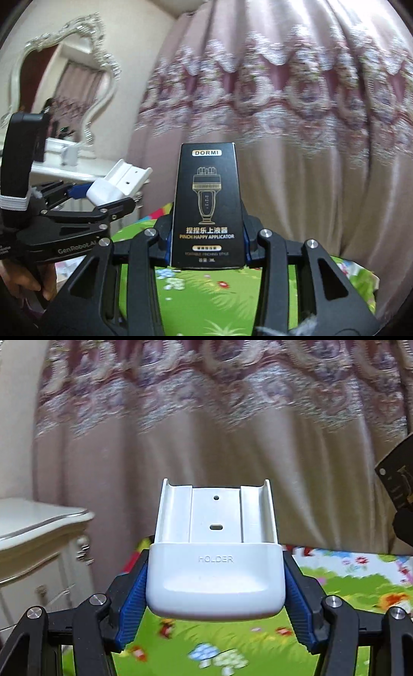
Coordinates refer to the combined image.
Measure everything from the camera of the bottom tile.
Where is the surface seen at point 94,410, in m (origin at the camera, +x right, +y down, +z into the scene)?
(-0.374, -0.313, 0.664)

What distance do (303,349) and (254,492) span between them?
2.096 feet

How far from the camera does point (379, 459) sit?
22.20 inches

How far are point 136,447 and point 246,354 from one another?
0.434 meters

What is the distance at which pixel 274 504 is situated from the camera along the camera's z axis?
69.7 centimetres

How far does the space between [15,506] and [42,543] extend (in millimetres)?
265

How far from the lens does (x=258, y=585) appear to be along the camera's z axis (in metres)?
0.098

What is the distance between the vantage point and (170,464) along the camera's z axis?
72.2cm

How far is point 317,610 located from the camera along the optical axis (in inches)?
2.96

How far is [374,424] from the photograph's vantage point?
54.2cm

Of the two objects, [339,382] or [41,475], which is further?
[41,475]

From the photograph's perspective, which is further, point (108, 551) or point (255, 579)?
point (108, 551)

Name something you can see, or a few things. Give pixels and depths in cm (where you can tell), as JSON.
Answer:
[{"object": "pink lace-trimmed curtain", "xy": [257, 381]}, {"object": "white plastic holder", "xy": [216, 572], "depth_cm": 10.2}, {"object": "green cartoon-print cloth", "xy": [257, 667], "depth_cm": 32.4}]

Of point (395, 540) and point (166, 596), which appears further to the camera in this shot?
point (395, 540)

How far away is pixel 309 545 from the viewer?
28.54 inches

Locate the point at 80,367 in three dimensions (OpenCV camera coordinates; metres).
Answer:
(-0.437, -0.469, 0.611)

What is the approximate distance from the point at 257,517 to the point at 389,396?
67.4 cm

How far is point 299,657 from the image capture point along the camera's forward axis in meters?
0.336
